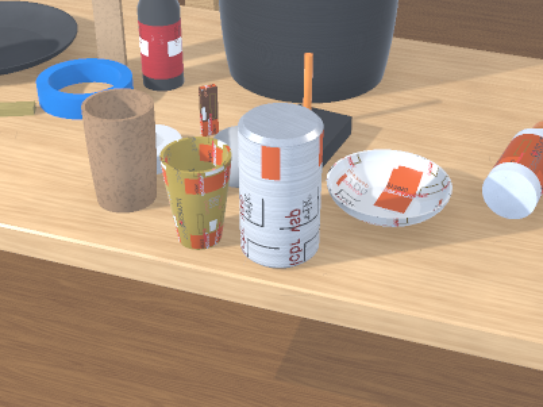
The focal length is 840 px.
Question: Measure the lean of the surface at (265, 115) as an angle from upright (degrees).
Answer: 90°.

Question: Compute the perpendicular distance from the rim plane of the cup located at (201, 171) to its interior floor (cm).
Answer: 7.8 centimetres.

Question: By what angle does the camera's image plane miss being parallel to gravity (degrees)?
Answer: 35°.

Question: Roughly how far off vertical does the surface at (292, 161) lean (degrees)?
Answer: 0°.

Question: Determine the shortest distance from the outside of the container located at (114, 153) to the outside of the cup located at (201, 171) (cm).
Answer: 3.5 centimetres.

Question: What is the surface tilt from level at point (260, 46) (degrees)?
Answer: 86°.

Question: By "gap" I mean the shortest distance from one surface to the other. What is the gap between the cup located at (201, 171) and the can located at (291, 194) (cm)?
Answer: 0.8 centimetres.

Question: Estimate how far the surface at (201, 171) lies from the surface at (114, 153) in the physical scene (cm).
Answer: 9.8 centimetres.

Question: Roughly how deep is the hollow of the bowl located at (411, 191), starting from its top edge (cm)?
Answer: 2.5 centimetres.

